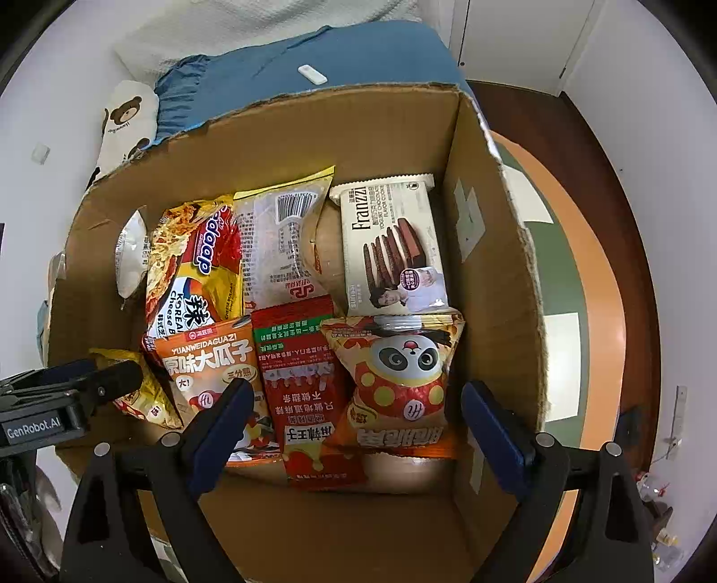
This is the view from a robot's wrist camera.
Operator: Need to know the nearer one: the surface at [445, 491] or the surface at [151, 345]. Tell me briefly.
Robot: The surface at [445, 491] is closer to the camera.
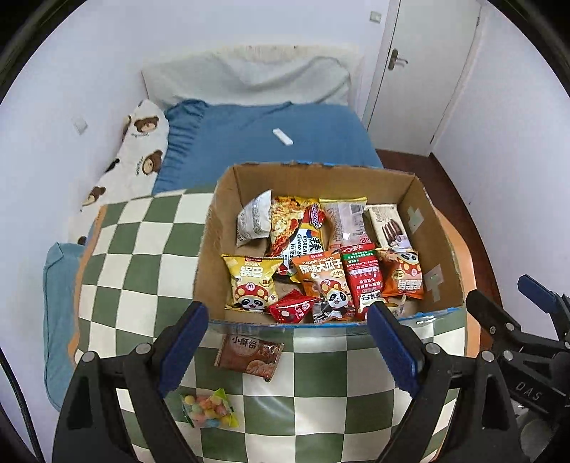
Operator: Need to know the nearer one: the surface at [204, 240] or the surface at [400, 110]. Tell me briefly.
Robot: The surface at [204, 240] is closer to the camera.
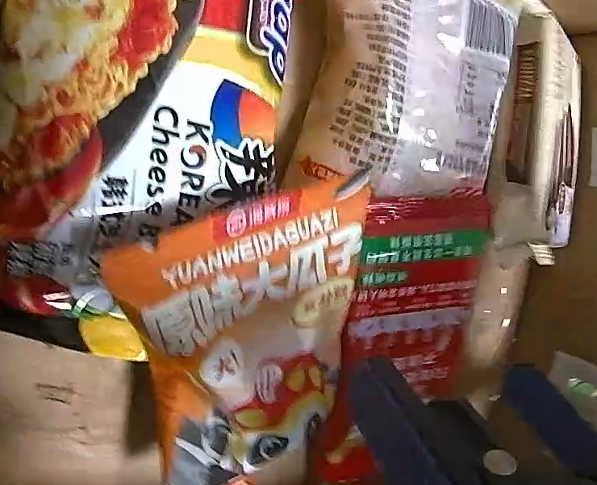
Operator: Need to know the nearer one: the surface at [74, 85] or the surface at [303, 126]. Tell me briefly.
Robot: The surface at [74, 85] is closer to the camera.
